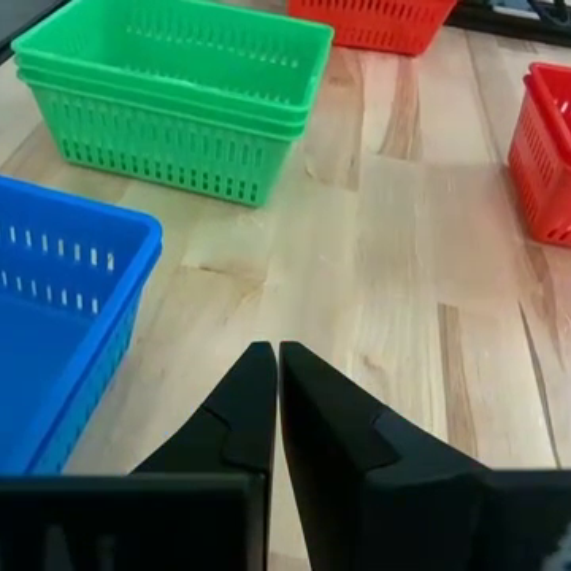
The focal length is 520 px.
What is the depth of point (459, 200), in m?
0.329
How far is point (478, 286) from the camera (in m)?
0.277
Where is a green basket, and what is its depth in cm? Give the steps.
Pixel: (172, 81)
Edge pixels: (17, 55), (306, 119)
Size in the image = √((306 − 17)² + (119 − 55)²) = 296 px
True size ≈ 14.6 cm
Distance = focal length × true size ÷ size in the image = 520 × 14.6 ÷ 296 = 25.6 cm
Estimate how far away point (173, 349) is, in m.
0.231
